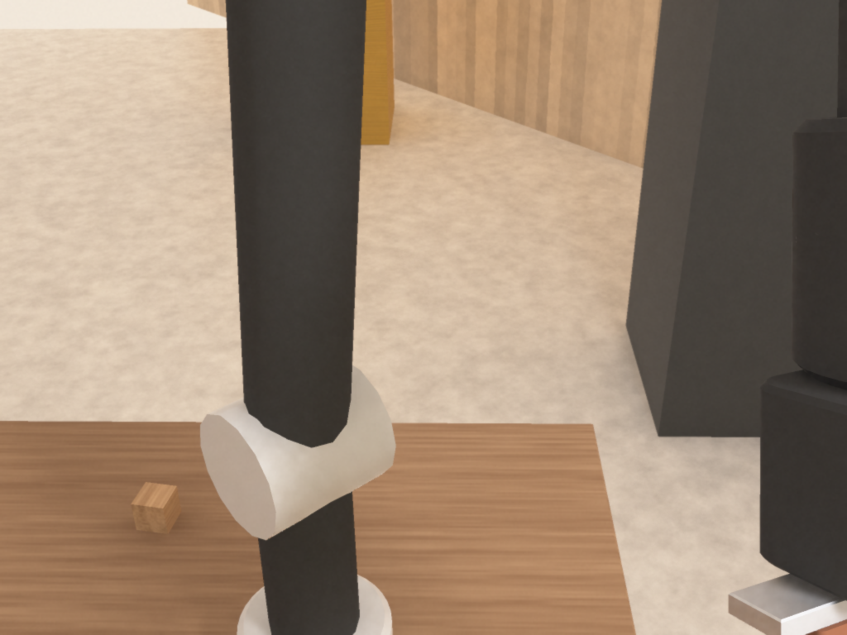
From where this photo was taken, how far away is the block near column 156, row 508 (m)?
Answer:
around 0.67 m
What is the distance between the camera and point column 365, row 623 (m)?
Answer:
around 0.56 m
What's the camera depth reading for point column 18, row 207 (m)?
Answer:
around 3.07 m
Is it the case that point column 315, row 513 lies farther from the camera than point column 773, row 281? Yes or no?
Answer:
no
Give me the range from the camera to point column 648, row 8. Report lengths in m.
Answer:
around 3.05 m
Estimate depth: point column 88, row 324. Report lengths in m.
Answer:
around 2.47 m
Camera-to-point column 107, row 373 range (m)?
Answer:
around 2.28 m
